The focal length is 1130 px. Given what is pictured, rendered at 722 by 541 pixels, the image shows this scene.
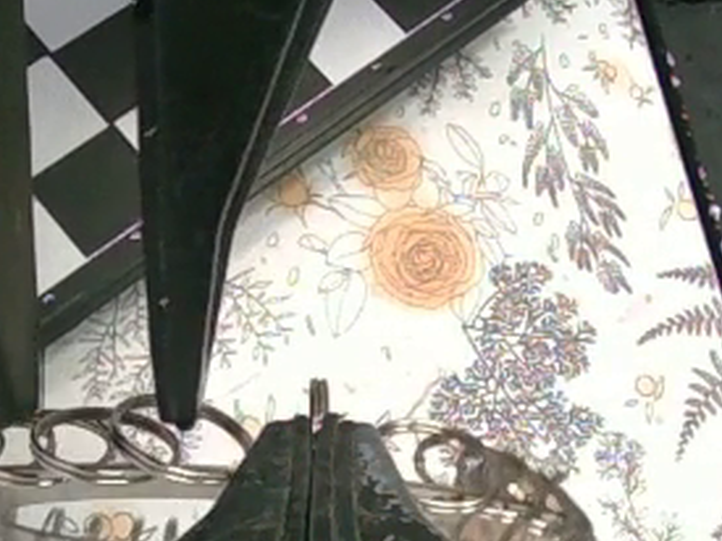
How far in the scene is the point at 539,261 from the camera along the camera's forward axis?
414mm

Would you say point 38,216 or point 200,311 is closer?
point 200,311

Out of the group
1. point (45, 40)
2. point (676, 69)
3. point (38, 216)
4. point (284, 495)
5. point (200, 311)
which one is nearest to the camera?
point (284, 495)

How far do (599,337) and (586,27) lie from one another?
131 millimetres

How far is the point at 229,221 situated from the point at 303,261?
0.870ft

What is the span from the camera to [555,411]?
39.2 centimetres

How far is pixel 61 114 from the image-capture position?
390 mm

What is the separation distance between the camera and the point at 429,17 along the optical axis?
1.390 ft

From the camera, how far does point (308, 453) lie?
125 mm

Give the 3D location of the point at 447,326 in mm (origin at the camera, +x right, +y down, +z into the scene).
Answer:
(30, 20, 399)

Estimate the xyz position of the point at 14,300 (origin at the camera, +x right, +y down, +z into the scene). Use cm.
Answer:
(-4.8, 0.4, 15.5)

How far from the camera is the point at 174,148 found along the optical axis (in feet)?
0.411

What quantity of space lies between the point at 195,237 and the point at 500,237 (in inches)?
11.34

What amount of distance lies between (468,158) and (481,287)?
52mm

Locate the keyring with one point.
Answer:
(487, 479)

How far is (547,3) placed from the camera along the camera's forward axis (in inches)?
18.01

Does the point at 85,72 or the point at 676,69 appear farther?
the point at 676,69

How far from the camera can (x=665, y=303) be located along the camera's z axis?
16.24 inches
